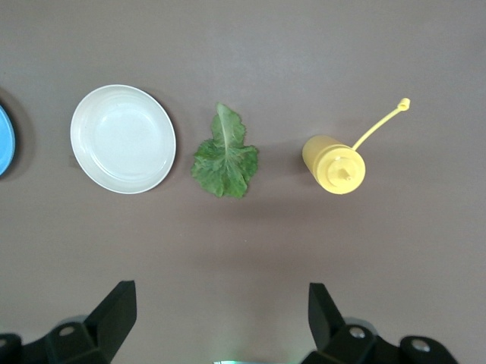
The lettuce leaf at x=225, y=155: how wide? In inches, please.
I'd say 4.3in.

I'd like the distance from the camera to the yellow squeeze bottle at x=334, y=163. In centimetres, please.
It's 36.7cm away.

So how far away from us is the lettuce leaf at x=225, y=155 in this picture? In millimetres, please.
It's 530mm away.

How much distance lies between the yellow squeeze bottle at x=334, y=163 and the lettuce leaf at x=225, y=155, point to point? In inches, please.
I'd say 8.7in.

